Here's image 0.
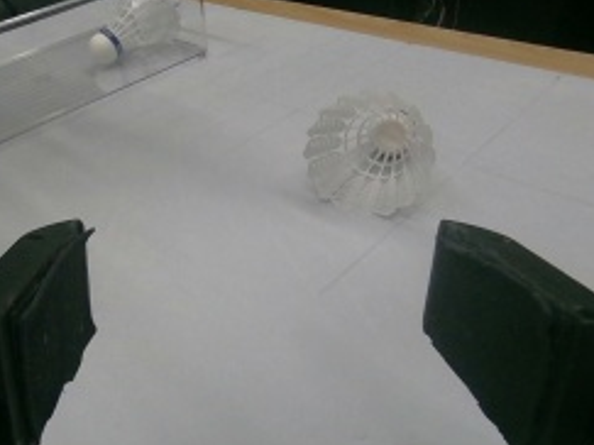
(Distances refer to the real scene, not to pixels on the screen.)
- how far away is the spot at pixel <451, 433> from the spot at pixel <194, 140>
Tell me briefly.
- Around 23.5 cm.
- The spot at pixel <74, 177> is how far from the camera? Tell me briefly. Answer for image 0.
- About 31.1 cm.
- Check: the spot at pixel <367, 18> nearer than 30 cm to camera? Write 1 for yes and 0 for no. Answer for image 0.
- 0
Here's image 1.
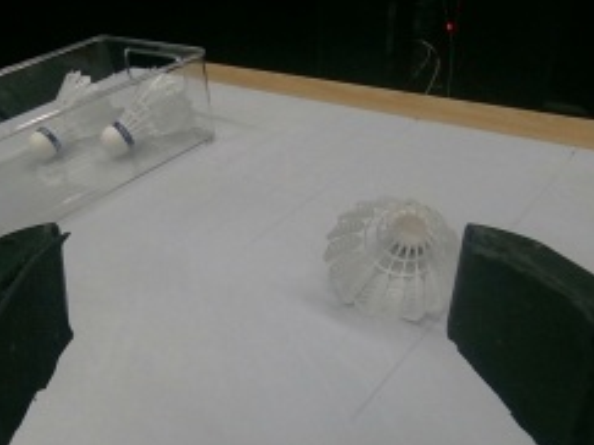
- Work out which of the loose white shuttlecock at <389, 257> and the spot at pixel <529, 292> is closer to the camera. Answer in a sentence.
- I'd say the spot at pixel <529, 292>.
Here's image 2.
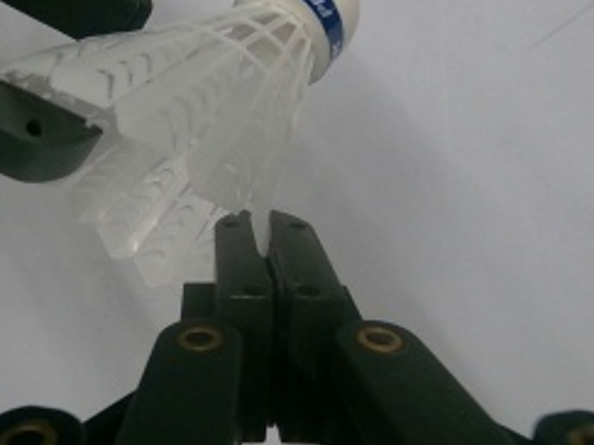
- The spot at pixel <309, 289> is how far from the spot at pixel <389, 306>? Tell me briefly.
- roughly 10.1 cm
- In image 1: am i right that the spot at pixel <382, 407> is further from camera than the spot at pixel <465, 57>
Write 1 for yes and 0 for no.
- 0
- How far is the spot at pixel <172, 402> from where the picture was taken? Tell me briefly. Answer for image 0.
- 19.2 cm or so.
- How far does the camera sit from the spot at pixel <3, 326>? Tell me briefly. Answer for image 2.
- About 17.4 cm from the camera.
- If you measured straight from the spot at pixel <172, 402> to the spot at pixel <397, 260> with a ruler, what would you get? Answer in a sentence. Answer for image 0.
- I'd say 12.3 cm.
